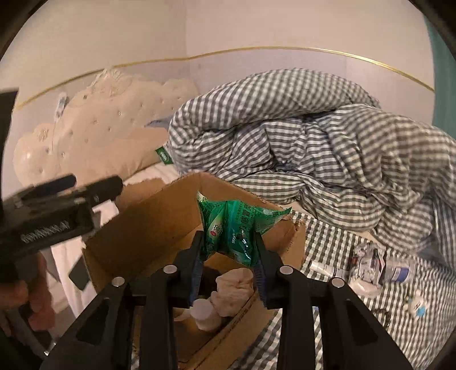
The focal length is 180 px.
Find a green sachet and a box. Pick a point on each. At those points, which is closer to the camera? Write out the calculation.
Green sachet: pixel (231, 222), depth ≈ 11.8 cm
Box: pixel (156, 225), depth ≈ 33.0 cm
Compare the depths: 11.8 < 33.0
Closer: green sachet
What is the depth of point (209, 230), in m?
0.116
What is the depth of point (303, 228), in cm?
24.8
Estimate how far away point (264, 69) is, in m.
1.052
